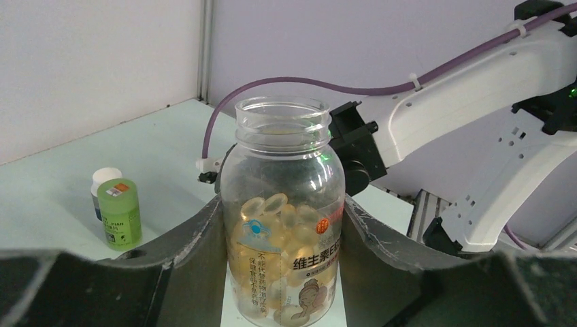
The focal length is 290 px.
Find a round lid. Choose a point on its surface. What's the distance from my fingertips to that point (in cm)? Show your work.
Where the fingertips would meet: at (287, 201), depth ≈ 14.9 cm
Round lid: at (117, 193), depth ≈ 40.2 cm
Ahead = object depth - fingertip depth = 40.2 - 14.9 = 25.3 cm
Right of the fingertips ≈ -23.8 cm
Down from the fingertips ≈ 2.2 cm
Straight-line distance = √(ahead² + right² + down²) = √(25.3² + (-23.8)² + 2.2²) = 34.8 cm
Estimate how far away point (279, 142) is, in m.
0.097
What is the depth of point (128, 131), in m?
0.703
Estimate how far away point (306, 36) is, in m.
0.733
